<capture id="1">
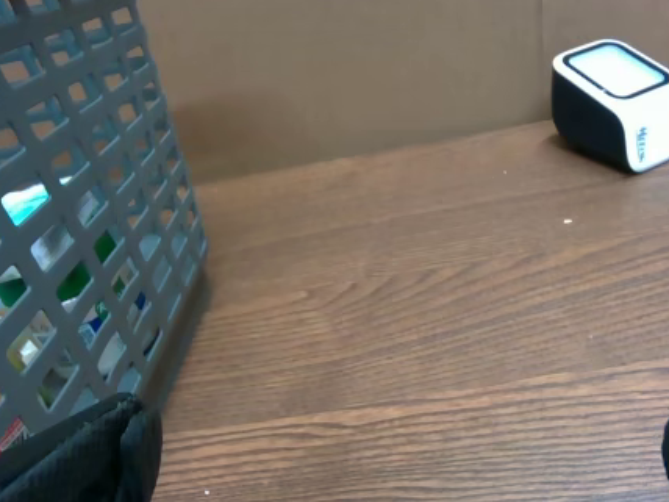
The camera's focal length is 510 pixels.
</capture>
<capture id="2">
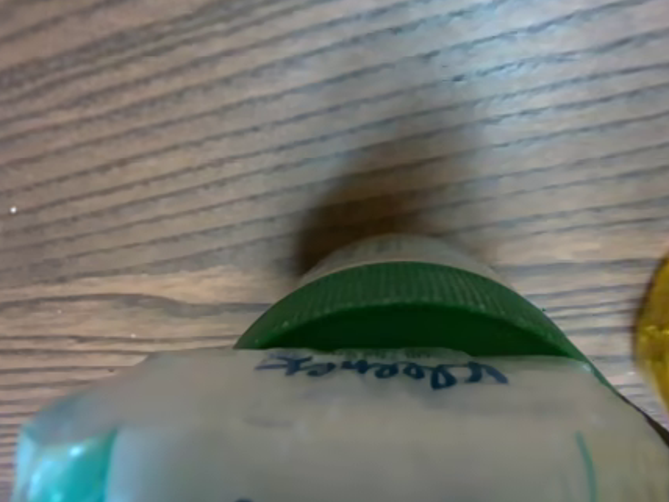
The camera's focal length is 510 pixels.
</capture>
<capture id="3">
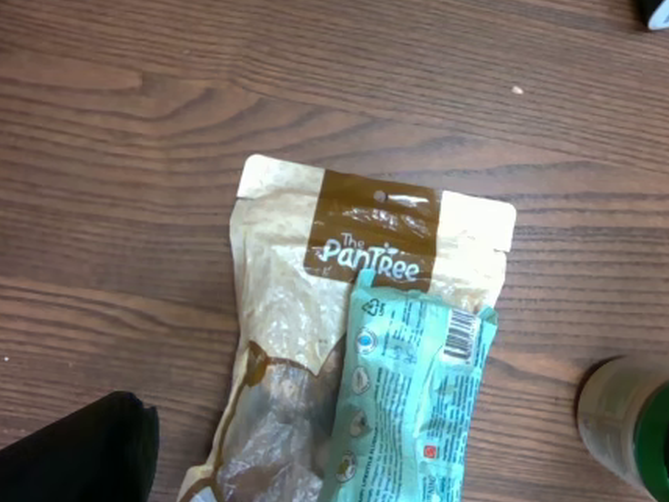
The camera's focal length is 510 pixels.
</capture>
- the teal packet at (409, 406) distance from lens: 24cm
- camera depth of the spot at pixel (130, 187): 29cm
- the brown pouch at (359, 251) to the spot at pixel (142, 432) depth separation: 17cm
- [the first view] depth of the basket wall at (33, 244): 24cm
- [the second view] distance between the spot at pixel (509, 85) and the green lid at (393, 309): 10cm
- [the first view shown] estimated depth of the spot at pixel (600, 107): 42cm
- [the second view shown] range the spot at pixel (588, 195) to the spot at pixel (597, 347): 5cm
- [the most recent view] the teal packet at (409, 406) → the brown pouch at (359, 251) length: 8cm
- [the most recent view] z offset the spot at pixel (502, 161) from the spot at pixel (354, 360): 5cm
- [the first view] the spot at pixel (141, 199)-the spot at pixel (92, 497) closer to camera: The spot at pixel (92, 497)
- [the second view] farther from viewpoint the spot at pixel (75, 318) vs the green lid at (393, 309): The spot at pixel (75, 318)
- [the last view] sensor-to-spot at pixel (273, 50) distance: 30cm
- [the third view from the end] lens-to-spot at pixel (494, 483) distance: 24cm
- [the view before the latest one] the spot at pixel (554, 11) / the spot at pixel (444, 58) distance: 3cm
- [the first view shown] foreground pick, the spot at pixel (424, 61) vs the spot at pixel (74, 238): The spot at pixel (74, 238)
